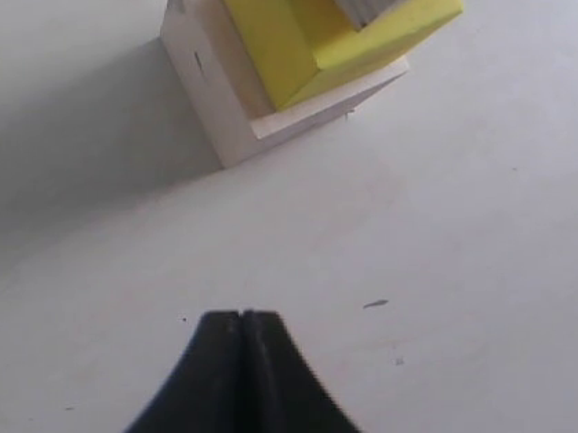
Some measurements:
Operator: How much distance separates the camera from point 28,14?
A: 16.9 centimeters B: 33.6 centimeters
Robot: B
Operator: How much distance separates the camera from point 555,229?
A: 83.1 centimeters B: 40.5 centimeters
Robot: B
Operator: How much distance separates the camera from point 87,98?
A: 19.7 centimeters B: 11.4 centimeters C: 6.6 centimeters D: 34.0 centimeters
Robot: D
